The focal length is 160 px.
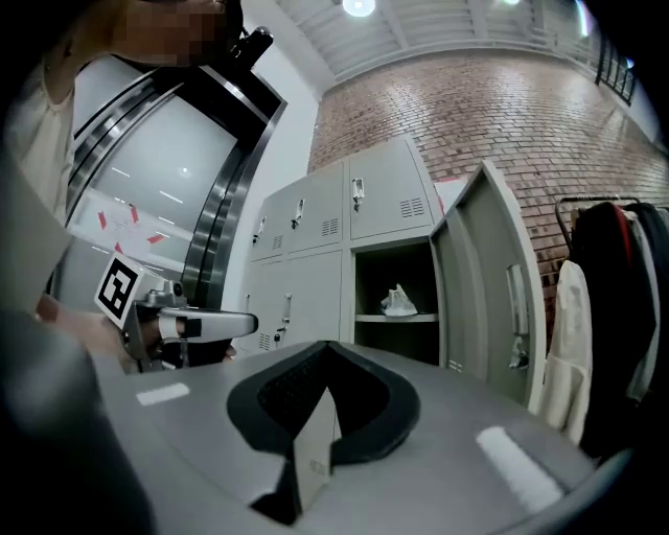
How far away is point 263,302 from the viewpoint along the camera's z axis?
2.137ft

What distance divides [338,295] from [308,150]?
176.7 centimetres

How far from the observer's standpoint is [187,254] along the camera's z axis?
2.277 ft

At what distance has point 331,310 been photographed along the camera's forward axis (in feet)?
1.583

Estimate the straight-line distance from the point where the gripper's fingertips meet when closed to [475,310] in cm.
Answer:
26.3

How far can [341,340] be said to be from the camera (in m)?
0.439

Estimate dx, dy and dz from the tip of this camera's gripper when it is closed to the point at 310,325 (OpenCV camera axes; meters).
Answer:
(-0.069, 0.148, 0.397)

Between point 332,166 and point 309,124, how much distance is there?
1.713 m

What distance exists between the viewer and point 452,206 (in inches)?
10.67

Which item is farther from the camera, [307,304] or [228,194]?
[228,194]

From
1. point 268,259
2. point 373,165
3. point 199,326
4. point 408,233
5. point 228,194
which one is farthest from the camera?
point 228,194

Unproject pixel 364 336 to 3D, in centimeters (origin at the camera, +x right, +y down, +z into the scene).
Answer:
(11.1, 26.1, 53.9)

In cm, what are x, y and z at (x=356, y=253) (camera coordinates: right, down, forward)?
(7.9, -4.0, 52.8)

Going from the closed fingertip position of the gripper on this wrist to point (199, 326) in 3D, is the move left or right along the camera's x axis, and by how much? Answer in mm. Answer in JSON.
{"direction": "left", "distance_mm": 126}

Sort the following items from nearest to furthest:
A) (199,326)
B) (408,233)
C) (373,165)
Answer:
(199,326) → (408,233) → (373,165)

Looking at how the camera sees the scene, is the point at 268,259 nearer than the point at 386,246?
No

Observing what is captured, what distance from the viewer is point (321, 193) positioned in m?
0.664

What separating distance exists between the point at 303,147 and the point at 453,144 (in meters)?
1.415

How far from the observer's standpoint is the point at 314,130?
5.724 ft

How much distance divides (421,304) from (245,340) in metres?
0.827

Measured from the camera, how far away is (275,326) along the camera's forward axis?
57.9cm

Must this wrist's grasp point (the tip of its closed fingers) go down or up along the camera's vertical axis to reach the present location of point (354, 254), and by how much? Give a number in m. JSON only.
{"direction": "up", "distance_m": 0.089}

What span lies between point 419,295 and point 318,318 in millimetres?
457

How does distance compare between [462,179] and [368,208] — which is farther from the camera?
[462,179]

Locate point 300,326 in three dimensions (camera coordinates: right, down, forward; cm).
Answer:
(-11.5, 21.3, 52.1)

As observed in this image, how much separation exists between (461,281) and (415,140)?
1.333 m

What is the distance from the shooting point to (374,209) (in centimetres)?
50.8
